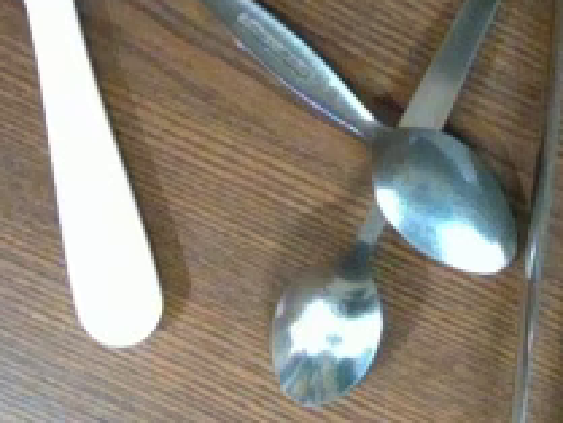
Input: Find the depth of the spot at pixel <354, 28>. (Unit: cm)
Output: It's about 23.3 cm away.
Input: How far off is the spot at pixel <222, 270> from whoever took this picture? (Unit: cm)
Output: Its depth is about 24.0 cm.
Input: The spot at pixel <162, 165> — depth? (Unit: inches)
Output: I'd estimate 9.6 in.
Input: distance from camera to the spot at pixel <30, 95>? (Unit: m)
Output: The spot at pixel <30, 95> sits about 0.251 m away.
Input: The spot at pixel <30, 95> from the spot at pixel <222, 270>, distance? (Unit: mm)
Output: Somewhere around 68 mm.
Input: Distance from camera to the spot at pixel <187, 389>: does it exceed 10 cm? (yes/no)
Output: Yes.
